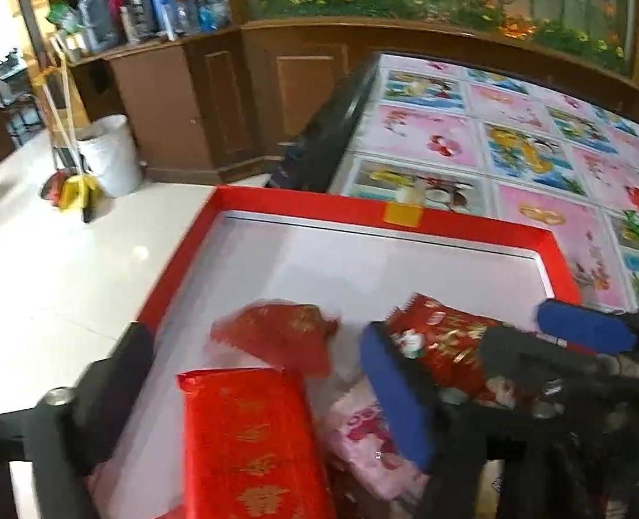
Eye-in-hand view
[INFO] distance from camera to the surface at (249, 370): 0.149 m
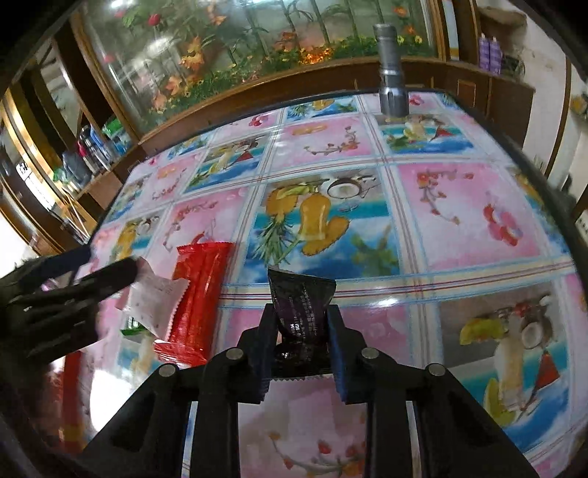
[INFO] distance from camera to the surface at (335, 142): 0.262 m
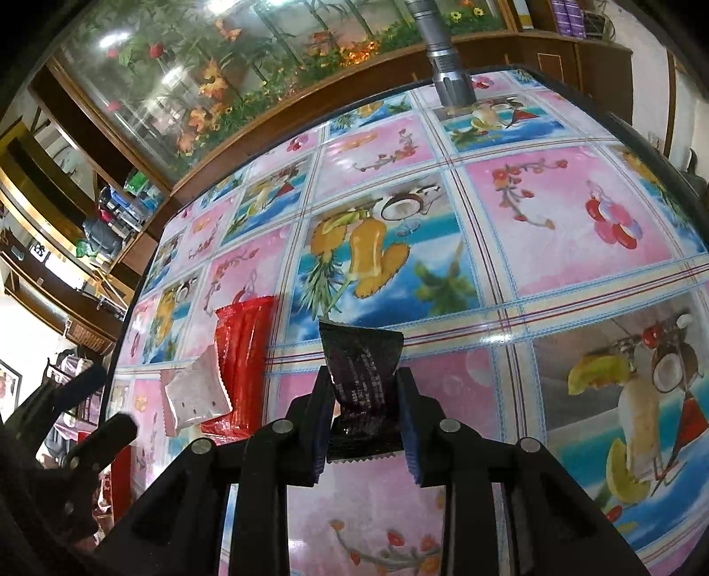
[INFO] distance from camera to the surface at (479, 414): 0.107 m
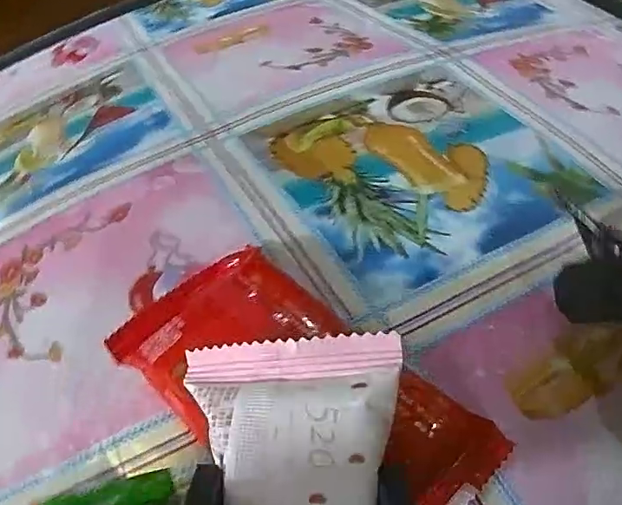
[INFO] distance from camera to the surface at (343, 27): 0.337 m
